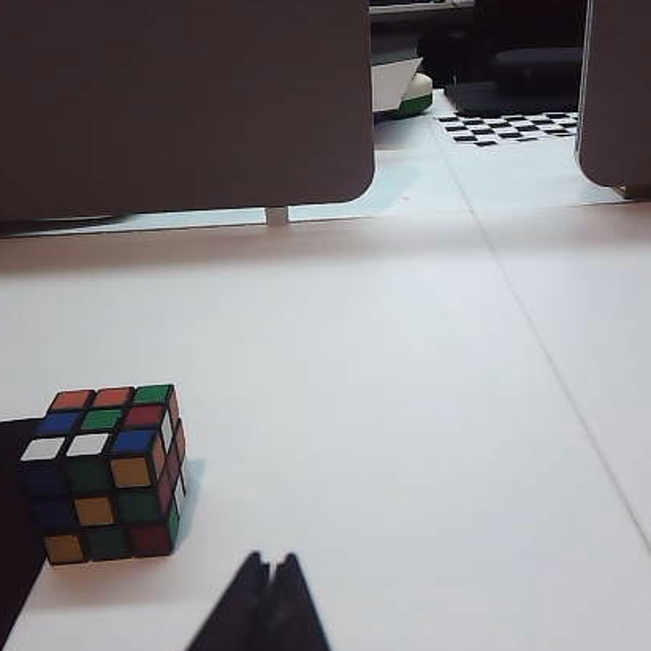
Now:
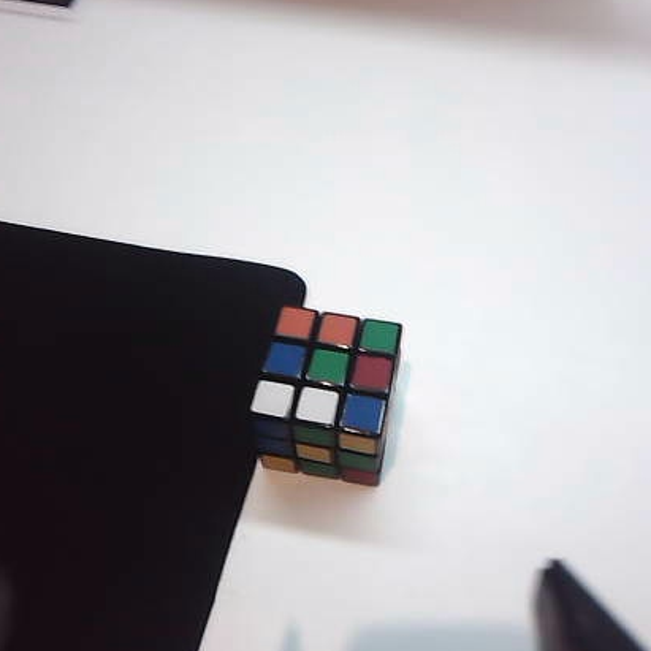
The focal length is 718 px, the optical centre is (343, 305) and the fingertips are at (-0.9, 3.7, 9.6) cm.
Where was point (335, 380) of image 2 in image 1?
[106, 426]
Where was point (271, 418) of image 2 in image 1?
[42, 465]
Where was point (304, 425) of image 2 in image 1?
[76, 462]
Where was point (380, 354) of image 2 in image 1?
[153, 403]
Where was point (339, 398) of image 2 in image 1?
[110, 436]
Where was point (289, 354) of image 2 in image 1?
[62, 419]
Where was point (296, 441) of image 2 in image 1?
[74, 494]
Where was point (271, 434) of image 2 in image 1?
[47, 493]
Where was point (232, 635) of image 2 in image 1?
out of view
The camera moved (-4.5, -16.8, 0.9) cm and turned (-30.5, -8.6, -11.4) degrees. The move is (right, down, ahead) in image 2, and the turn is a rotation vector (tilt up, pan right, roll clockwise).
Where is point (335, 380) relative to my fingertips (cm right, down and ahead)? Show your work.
Match in image 1: (106, 426)
Lens distortion: small
Without the rotation = (106, 426) rotated by (30.5, 8.6, 11.4) degrees = (230, -7)
Shift in y = -7 − 380 = -387 px
Pixels from centre = -7 − 305 = -312 px
Depth = (focal length × move down − pixels from centre × move ahead) / shift = (718 × (-16.8) − (-312) × 0.9) / (-387) = (-12062.4 − (-280.8)) / (-387) = -11781.6 / (-387) = 30.4 cm
Right of the camera = (x − centre x) × depth / focal length = (335 − 343) × 30.4 / 718 = -0.3 cm
Down from the camera = (y − centre y) × depth / focal length = (380 − 305) × 30.4 / 718 = 3.2 cm
Offset = (right, down, depth) − fingertips = (-0.3, 3.2, 30.4) − (-0.9, 3.7, 9.6) = (0.6, -0.5, 20.8) cm
Is that point where the fingertips would close? no
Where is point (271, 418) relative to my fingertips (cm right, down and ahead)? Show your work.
Match in image 1: (42, 465)
Lens distortion: small
Without the rotation = (42, 465) rotated by (30.5, 8.6, 11.4) degrees = (167, 23)
Shift in y = 23 − 418 = -395 px
Pixels from centre = 23 − 305 = -282 px
Depth = (focal length × move down − pixels from centre × move ahead) / shift = (718 × (-16.8) − (-282) × 0.9) / (-395) = (-12062.4 − (-253.8)) / (-395) = -11808.6 / (-395) = 29.9 cm
Right of the camera = (x − centre x) × depth / focal length = (271 − 343) × 29.9 / 718 = -3.0 cm
Down from the camera = (y − centre y) × depth / focal length = (418 − 305) × 29.9 / 718 = 4.7 cm
Offset = (right, down, depth) − fingertips = (-3.0, 4.7, 29.9) − (-0.9, 3.7, 9.6) = (-2.1, 1.0, 20.3) cm
Is that point where the fingertips would close? no
